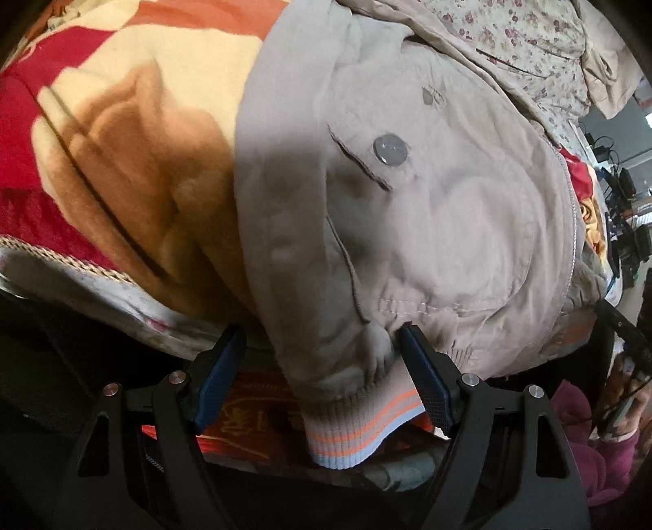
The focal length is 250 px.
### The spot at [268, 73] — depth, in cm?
It's 8.0 cm away.

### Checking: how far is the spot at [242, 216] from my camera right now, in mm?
About 79 mm.

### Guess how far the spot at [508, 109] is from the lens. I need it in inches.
Approximately 5.0 in.

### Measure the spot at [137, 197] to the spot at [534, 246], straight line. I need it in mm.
Around 209 mm, point to point.

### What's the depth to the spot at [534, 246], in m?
I'd estimate 0.117 m.

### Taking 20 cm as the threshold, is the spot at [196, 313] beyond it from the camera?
No

